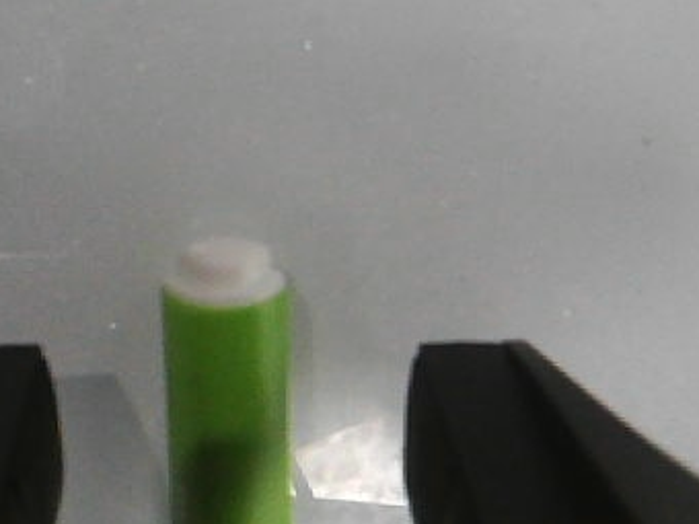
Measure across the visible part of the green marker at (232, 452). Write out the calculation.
Real size ≈ 1.5 cm
Edges: (170, 454), (289, 452)
Size in the image = √((289 - 170)² + (454 - 452)²) = 119 px
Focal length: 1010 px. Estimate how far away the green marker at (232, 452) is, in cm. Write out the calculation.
Distance = focal length × real size / size in the image = 1010 × 1.5 / 119 = 12.7 cm
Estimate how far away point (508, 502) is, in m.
0.087
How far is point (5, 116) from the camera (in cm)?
13.3
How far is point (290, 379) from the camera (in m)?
0.137
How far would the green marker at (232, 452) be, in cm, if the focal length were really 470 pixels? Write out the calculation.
Distance = focal length × real size / size in the image = 470 × 1.5 / 119 = 5.9 cm
